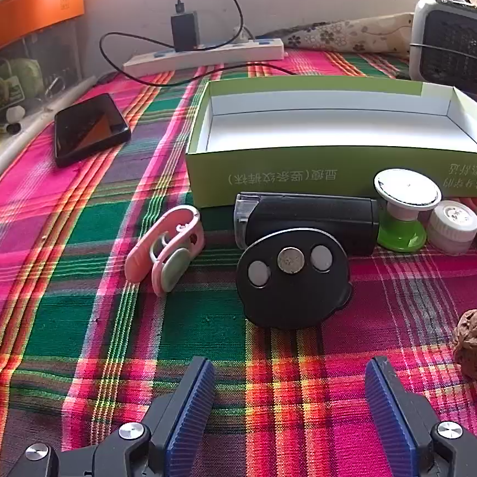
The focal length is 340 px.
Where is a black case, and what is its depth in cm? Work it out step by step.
Pixel: (307, 224)
Edges: (233, 220), (378, 227)
Span in the image = √((378 - 233)² + (227 - 220)²) = 145 px
Physical span ≈ 6.5 cm
Distance from the camera = focal length × physical span / span in the image = 340 × 6.5 / 145 = 15.2 cm
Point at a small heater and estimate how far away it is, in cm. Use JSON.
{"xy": [459, 47], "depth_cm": 29.7}
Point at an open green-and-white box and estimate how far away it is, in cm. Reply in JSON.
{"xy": [346, 169], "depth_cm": 17.8}
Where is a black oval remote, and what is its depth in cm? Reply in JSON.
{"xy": [290, 284], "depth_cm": 13.4}
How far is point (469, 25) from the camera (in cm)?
27.2
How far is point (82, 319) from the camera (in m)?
0.140
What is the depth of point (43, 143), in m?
0.278
